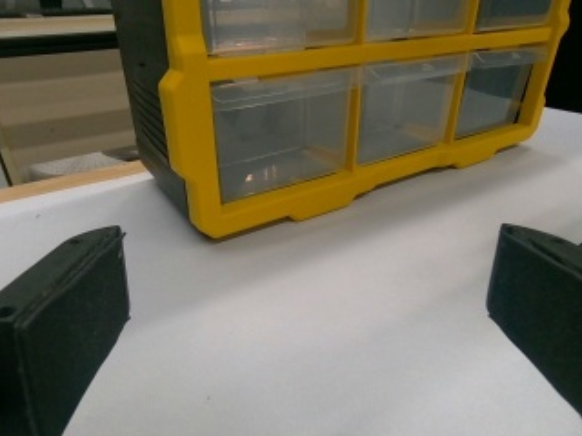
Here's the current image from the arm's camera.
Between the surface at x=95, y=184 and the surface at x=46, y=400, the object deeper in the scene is the surface at x=95, y=184.
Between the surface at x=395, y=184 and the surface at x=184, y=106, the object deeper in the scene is the surface at x=395, y=184.
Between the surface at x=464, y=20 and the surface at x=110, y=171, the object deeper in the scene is the surface at x=110, y=171.
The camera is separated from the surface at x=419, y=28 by 31.0 cm.
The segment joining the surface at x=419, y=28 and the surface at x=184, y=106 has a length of 20.2 cm.
